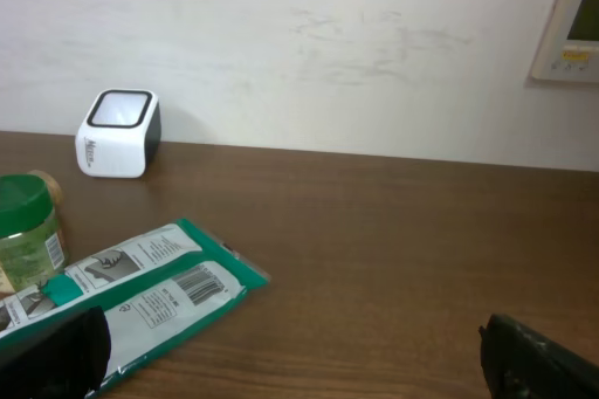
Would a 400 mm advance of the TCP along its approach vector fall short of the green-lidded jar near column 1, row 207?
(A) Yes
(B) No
B
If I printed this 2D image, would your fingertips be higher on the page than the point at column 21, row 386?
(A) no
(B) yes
B
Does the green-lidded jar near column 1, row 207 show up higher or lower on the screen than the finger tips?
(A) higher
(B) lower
A
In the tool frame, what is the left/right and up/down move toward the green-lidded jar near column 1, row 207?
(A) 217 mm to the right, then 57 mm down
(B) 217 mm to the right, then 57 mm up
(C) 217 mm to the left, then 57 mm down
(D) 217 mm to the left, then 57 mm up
C
